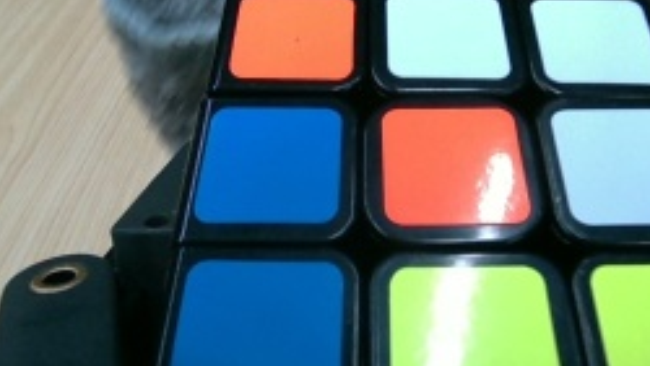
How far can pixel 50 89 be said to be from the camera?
1.036ft

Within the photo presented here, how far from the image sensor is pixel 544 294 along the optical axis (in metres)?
0.062

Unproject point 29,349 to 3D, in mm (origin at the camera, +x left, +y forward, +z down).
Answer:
(32, 64, 18)

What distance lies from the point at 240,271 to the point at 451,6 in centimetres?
5.2

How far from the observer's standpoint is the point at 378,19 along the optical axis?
0.284ft

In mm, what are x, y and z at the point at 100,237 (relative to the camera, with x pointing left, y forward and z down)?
(94, 248, 23)

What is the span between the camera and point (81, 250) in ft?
0.821

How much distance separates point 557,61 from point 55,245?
0.231 meters

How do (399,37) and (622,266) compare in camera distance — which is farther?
(399,37)

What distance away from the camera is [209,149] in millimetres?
77

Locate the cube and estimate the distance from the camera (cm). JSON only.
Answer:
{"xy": [451, 221], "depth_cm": 6.9}

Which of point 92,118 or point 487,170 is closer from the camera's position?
point 487,170

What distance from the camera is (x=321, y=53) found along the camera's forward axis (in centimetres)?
8.4

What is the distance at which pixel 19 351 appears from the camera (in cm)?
6.4

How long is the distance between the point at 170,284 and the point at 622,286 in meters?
0.053

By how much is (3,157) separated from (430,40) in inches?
10.69

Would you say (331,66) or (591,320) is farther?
(331,66)

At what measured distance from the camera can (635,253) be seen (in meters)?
0.065
